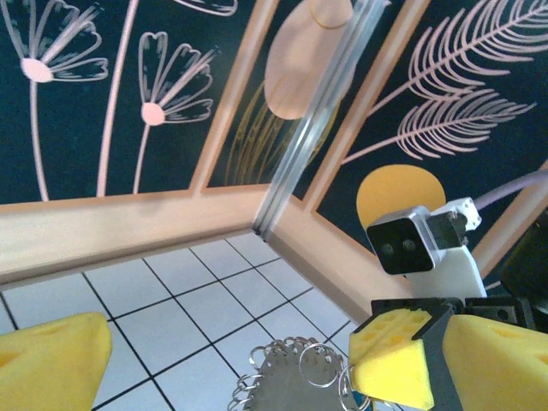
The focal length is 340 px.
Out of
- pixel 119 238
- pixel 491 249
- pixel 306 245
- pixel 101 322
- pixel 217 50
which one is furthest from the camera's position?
pixel 306 245

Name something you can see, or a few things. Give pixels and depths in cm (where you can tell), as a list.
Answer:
- metal corner post (321, 112): 74.8 cm
- keyring (291, 386)

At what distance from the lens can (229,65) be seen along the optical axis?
20.61 inches

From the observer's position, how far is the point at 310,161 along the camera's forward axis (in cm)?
79.8

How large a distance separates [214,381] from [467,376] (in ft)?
1.389

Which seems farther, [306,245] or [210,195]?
[306,245]

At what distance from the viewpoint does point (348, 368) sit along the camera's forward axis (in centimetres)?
18.4

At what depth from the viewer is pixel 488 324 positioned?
0.082 m

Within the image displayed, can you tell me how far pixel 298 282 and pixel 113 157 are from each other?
436 millimetres

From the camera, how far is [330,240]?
788mm

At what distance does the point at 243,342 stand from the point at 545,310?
395mm

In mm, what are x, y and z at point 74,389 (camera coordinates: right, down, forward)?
(-47, 43, 79)

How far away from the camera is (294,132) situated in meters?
0.766

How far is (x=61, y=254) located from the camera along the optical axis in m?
0.496

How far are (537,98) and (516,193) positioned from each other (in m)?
0.153

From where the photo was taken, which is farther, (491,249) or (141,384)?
(491,249)

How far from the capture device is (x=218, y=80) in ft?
1.722

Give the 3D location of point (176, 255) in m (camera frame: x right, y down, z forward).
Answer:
(-0.177, 0.089, 0.627)
